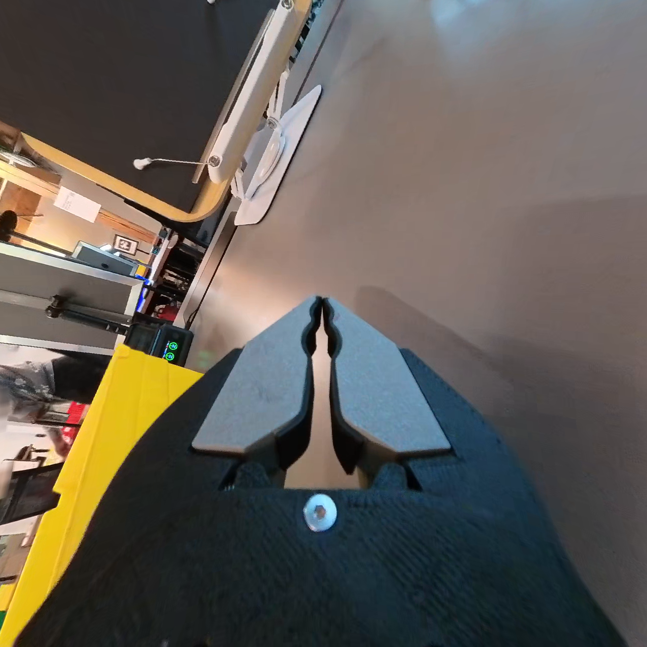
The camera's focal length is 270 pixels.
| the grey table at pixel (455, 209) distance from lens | 15 centimeters |
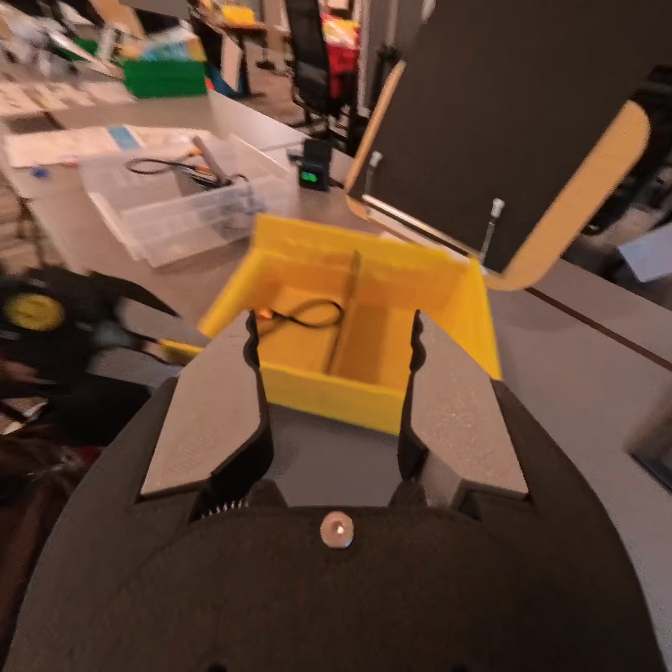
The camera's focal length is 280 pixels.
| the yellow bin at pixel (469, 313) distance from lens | 32 centimeters |
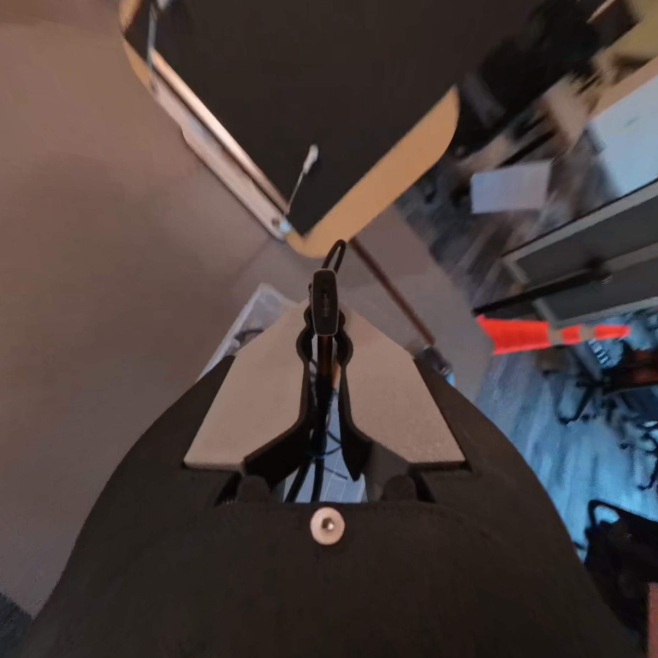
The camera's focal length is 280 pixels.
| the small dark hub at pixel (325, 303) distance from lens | 10 centimeters |
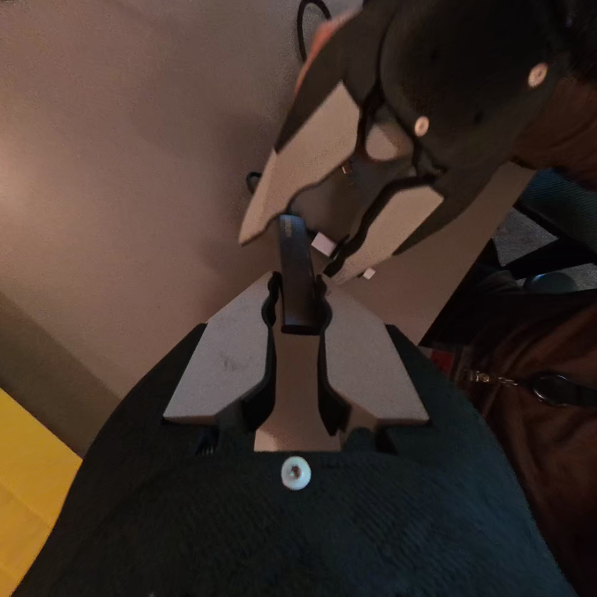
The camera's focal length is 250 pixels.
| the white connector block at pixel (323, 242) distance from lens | 21 centimeters |
